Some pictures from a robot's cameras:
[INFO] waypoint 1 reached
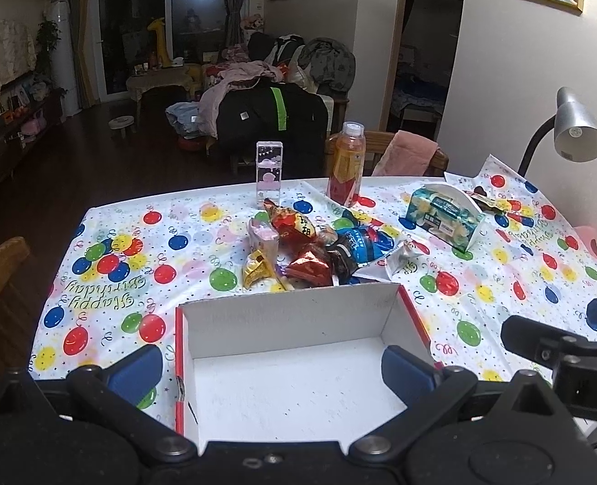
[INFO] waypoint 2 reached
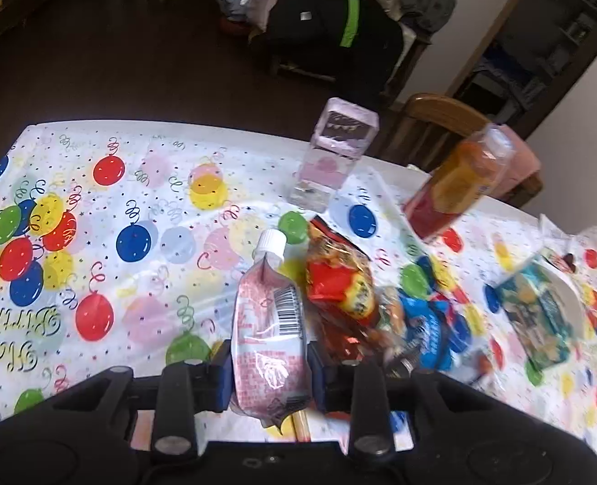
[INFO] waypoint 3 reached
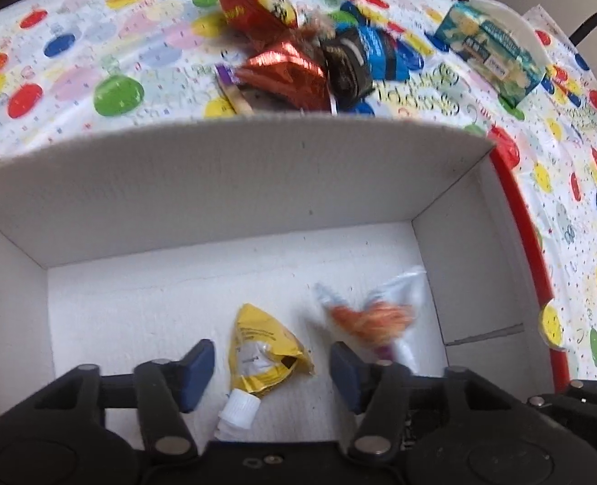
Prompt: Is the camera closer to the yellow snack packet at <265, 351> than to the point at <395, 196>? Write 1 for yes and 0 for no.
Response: 1

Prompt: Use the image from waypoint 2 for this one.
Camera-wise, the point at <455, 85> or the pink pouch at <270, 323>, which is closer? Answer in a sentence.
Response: That would be the pink pouch at <270, 323>.

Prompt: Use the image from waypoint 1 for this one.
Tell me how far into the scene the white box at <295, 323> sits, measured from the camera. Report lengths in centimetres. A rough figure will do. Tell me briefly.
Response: Approximately 43 centimeters.

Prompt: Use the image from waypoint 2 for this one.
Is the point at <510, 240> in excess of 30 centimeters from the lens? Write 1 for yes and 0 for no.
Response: 1

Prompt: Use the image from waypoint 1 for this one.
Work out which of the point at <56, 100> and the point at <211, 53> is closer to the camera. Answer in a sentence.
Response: The point at <56, 100> is the nearer one.

